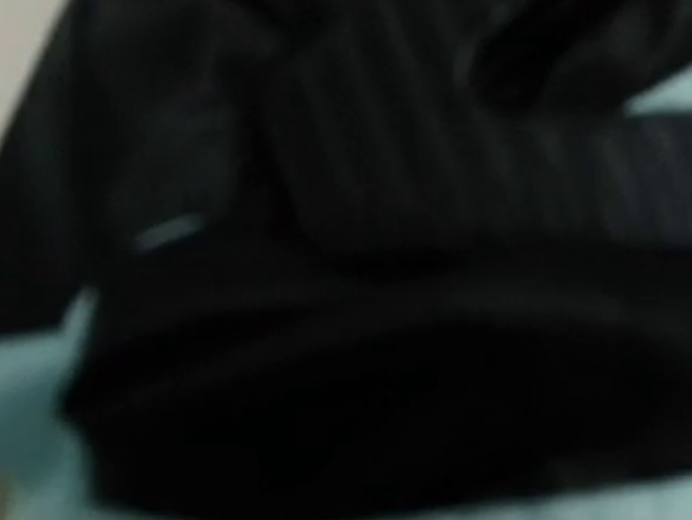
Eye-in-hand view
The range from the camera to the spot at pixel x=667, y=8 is 8.6 cm.
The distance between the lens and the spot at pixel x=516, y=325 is 7.4 cm.
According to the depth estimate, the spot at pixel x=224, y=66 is 9.4 cm from the camera.
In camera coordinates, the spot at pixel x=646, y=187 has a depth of 7.9 cm.
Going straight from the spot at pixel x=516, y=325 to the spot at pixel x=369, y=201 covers 1.6 cm.
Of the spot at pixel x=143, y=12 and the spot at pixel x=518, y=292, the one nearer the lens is the spot at pixel x=518, y=292.
